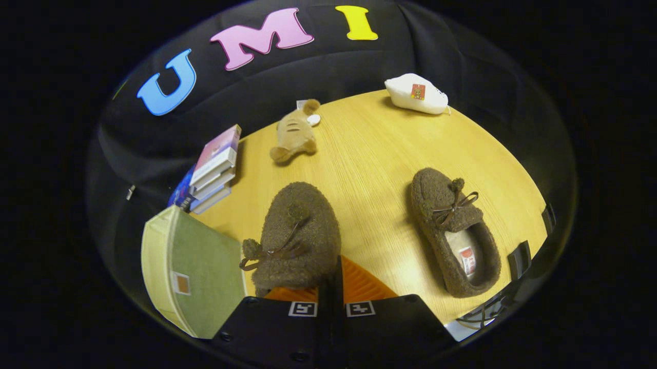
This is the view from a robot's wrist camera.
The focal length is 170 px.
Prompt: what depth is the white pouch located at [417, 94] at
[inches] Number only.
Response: 12.6

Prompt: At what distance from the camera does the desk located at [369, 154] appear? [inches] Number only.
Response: 14.3

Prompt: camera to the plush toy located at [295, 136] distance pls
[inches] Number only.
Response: 15.1

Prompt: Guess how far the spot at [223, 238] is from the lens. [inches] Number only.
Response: 9.9

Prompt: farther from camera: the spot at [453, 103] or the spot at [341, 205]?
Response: spot at [453, 103]

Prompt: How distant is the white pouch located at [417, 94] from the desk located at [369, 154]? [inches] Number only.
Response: 9.1

